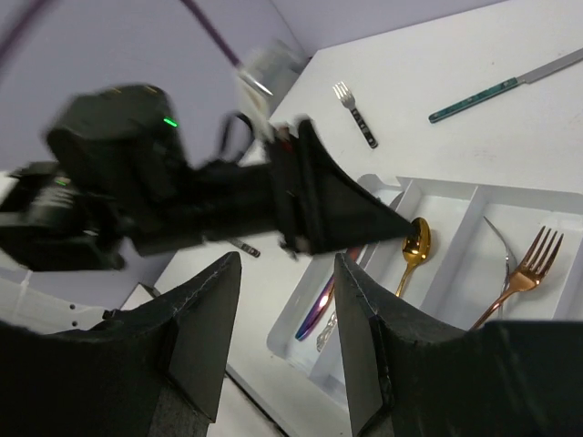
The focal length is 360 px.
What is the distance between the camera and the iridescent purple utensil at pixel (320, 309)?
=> roughly 0.448 meters
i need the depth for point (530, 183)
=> roughly 0.378 meters
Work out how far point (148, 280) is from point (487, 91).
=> roughly 0.752 meters
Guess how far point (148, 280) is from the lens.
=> roughly 0.808 meters
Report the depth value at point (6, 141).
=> roughly 0.608 meters
